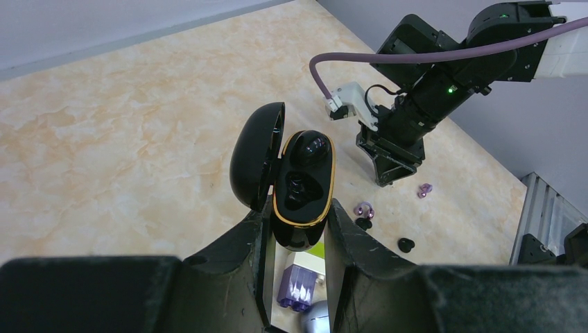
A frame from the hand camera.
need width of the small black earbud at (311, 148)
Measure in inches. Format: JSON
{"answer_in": 0.6}

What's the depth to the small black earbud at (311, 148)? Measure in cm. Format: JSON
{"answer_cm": 12.1}

